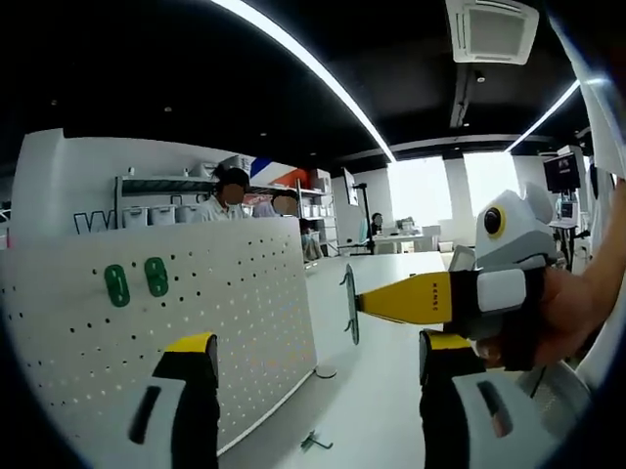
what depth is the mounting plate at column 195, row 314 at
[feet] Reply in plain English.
The mounting plate at column 195, row 314 sits about 0.7ft away.
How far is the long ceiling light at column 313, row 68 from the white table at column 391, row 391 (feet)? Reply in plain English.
Looks like 7.3ft.
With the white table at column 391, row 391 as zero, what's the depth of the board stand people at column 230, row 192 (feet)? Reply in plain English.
2.9ft.
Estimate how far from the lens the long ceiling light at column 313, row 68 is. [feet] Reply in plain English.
4.8ft or so.
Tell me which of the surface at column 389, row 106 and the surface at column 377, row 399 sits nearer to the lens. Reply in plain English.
The surface at column 377, row 399, I think.
